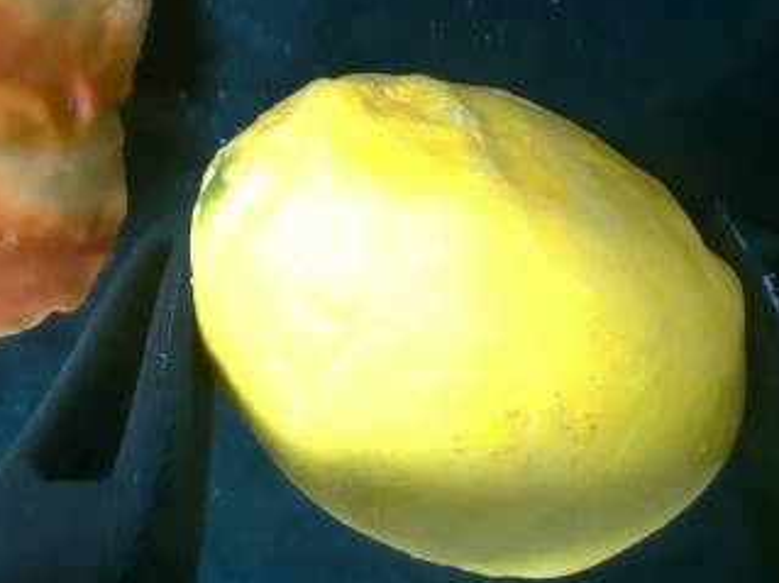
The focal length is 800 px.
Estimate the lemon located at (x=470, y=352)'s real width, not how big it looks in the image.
5.9cm
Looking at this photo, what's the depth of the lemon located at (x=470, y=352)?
8.6cm
